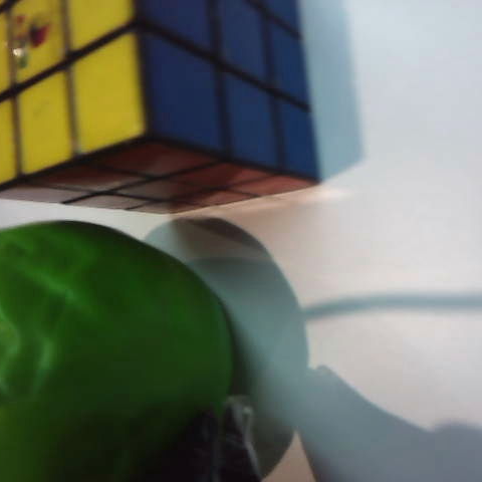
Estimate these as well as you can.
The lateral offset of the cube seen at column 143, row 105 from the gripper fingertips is 1 cm left.
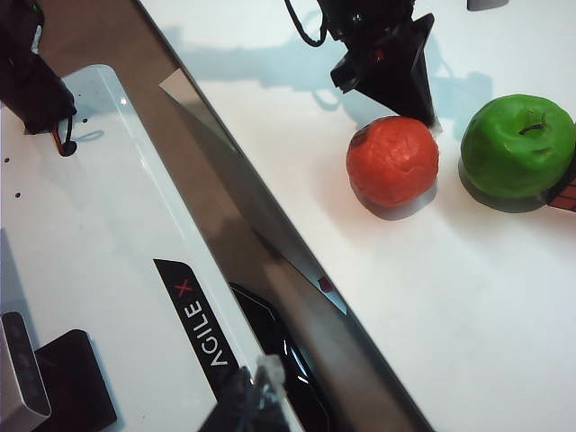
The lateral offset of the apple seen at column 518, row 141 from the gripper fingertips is 17 cm right.
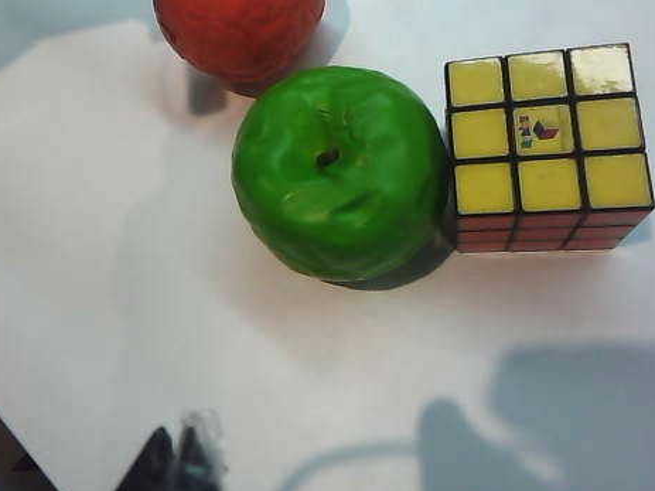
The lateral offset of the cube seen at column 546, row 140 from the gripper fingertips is 10 cm right.
